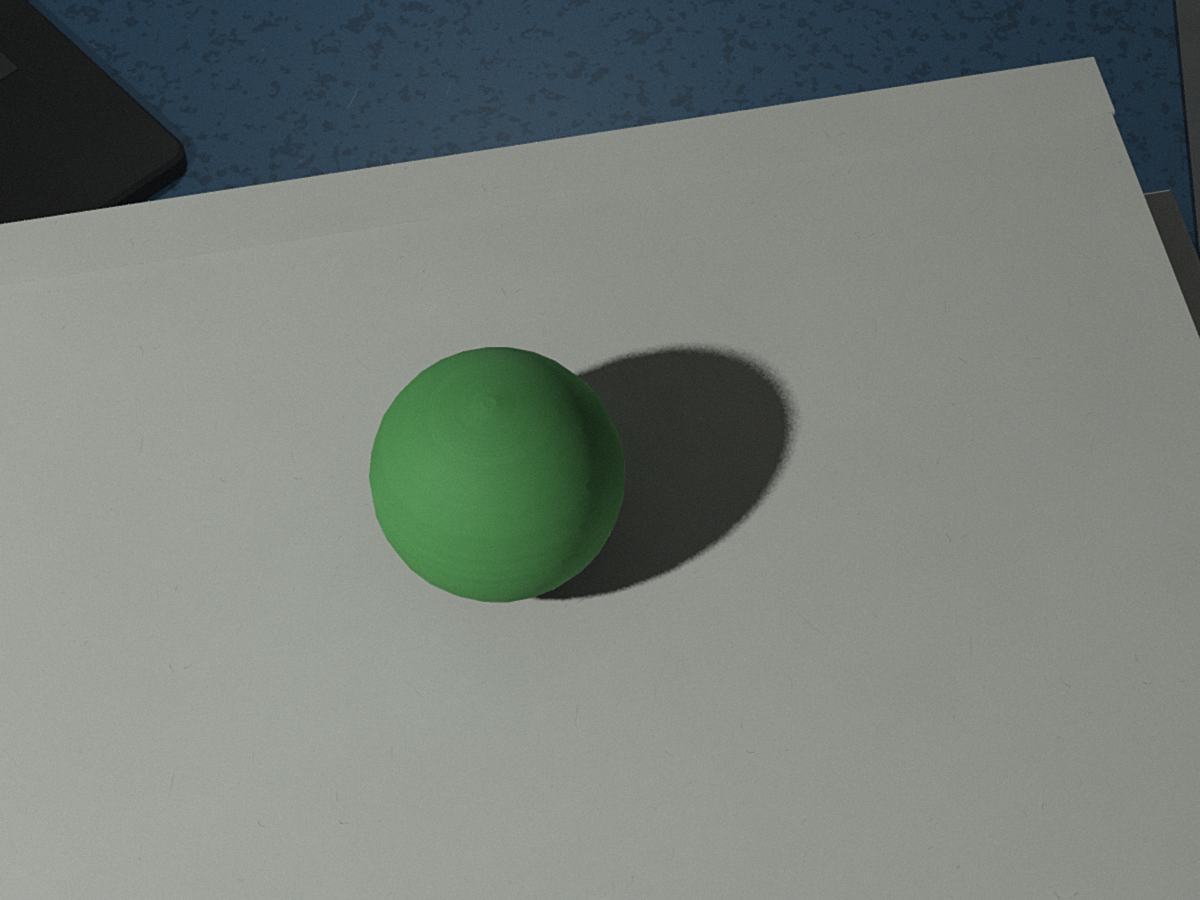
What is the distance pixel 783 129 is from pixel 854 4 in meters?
0.65

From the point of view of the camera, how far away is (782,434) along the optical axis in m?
0.41

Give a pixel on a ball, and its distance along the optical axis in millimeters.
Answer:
[497, 474], 358 millimeters

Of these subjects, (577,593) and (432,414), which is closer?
(432,414)

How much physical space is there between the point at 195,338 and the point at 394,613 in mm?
66

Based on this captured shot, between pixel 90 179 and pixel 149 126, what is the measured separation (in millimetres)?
36

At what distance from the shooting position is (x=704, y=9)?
106.7cm

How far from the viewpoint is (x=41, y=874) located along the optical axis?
0.36 m

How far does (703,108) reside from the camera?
3.399 ft

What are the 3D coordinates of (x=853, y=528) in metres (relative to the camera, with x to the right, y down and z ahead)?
(0.041, 0.013, 0.394)

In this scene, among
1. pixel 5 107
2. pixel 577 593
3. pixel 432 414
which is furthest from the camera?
pixel 5 107

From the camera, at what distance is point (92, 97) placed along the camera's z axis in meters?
1.03

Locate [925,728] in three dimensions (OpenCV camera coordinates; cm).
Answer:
(5.0, 4.3, 37.4)

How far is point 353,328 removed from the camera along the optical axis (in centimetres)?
41.9

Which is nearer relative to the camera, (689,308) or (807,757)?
(807,757)

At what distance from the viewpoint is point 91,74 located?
1039mm

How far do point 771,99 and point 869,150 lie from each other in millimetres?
608

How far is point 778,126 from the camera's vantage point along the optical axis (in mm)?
441
